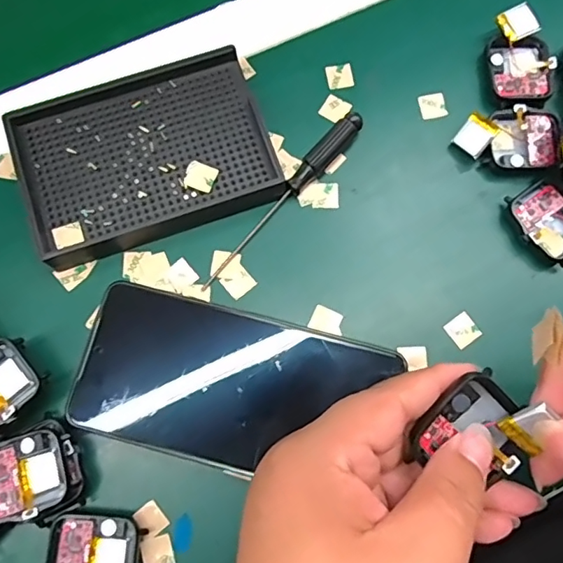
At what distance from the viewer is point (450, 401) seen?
0.20m

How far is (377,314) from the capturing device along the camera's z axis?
0.953 feet

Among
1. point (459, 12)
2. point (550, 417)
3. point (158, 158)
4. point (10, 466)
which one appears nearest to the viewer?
point (550, 417)

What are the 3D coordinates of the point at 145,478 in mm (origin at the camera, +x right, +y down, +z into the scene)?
(-71, 102, 274)

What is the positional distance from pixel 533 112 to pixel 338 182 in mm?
121

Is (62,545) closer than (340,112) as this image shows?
Yes

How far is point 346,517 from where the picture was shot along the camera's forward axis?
16.8 cm

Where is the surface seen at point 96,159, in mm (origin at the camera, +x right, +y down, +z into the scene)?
(-104, -69, 295)

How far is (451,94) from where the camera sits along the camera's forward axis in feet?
1.04

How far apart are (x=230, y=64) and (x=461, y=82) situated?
14.1cm

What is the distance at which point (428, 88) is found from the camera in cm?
31.9

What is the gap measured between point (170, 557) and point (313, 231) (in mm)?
186

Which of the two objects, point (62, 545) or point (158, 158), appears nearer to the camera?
point (62, 545)

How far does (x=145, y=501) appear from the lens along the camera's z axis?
0.886 feet

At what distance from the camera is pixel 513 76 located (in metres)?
0.31

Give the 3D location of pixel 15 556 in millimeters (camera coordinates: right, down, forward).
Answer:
(-133, 137, 265)

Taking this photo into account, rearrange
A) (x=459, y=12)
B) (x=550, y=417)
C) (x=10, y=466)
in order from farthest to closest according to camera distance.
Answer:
(x=459, y=12) → (x=10, y=466) → (x=550, y=417)

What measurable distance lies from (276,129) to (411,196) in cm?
8.9

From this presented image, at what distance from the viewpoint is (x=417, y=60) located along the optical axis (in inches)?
12.78

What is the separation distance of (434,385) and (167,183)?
178mm

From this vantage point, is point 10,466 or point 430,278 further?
point 430,278

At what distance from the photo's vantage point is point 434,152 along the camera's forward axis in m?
0.31

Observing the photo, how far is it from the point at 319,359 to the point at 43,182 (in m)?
0.18
